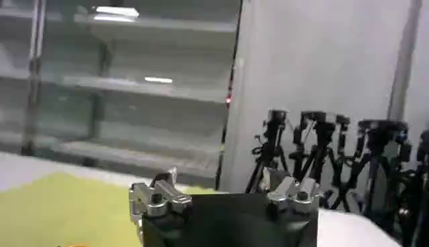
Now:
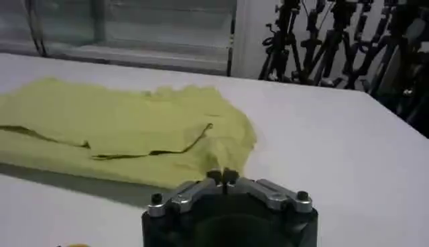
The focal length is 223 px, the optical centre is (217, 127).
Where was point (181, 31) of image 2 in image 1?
[174, 135]
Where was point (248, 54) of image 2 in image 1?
[237, 160]
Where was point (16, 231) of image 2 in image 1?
out of view
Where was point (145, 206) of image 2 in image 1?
out of view
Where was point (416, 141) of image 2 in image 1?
out of view
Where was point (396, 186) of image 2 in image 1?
out of view
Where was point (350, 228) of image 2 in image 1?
out of view
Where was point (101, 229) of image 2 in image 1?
out of view
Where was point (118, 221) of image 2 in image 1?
out of view
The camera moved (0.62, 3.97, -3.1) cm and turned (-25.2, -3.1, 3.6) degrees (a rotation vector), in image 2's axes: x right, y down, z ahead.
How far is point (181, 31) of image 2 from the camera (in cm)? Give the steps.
Match in image 1: (174, 135)
Lens distortion: small
Corrected for the turn = (174, 135) rotated by (25.2, 3.1, -3.6) degrees = (181, 35)
Disparity in y = 35 - 31 = 4 px, too small to triangulate
Depth ≈ 140.0 cm
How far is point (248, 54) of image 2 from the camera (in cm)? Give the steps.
Match in image 1: (237, 160)
Lens distortion: small
Corrected for the turn = (237, 160) rotated by (25.2, 3.1, -3.6) degrees = (249, 58)
Disparity in y = 58 - 54 = 4 px, too small to triangulate
Depth ≈ 147.7 cm
